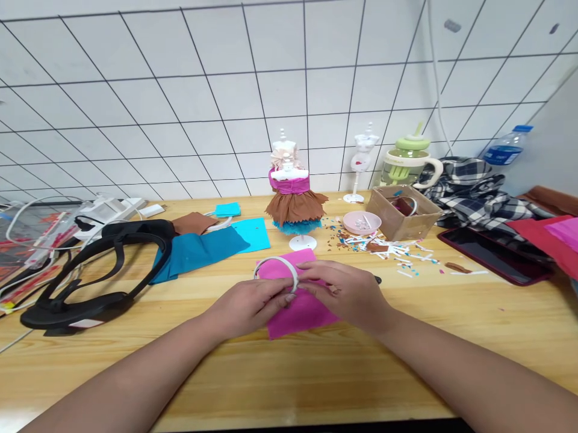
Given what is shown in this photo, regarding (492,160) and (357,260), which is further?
(492,160)

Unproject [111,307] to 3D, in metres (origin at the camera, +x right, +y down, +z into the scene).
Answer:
(-0.280, 0.192, 0.312)

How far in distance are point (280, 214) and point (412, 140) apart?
398 mm

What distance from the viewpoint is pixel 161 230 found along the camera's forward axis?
0.456 metres

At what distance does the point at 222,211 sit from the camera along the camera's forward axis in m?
0.567

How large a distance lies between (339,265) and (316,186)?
4.053 feet

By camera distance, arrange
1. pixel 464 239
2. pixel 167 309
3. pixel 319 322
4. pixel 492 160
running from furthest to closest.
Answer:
pixel 492 160
pixel 464 239
pixel 167 309
pixel 319 322

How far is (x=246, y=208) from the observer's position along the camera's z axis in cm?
58.5

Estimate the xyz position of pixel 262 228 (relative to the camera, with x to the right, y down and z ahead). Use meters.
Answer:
(-0.069, 0.042, 0.495)

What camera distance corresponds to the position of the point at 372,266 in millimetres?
363

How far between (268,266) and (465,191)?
0.499 meters

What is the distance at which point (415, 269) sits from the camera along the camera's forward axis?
0.347m

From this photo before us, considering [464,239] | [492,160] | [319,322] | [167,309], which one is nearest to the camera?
[319,322]

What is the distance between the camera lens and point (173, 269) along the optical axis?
38.9 centimetres

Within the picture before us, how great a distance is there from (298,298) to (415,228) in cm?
30.1

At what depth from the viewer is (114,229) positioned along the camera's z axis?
18.13 inches

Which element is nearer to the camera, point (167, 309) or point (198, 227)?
point (167, 309)

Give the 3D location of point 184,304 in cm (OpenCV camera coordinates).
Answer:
(-18.6, 20.8, 34.2)

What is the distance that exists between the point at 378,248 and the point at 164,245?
0.456 metres

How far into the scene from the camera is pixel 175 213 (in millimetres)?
581

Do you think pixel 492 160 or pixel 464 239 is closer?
pixel 464 239

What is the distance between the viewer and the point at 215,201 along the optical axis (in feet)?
2.056

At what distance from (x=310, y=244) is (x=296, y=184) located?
20.8 centimetres
